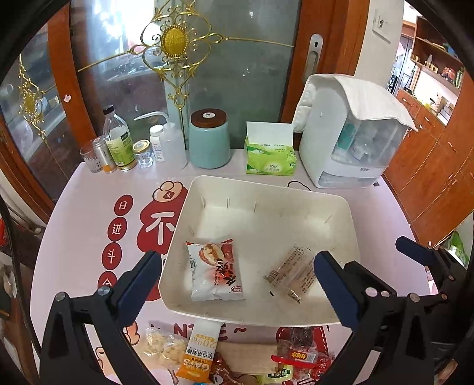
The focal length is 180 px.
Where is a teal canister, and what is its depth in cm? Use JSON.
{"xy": [209, 143], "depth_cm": 40.1}
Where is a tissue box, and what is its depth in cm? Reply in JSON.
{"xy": [269, 142], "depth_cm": 43.1}
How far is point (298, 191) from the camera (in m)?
0.326
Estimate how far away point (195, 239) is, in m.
0.338
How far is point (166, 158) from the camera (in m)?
0.430
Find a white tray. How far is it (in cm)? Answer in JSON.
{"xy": [265, 218], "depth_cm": 37.8}
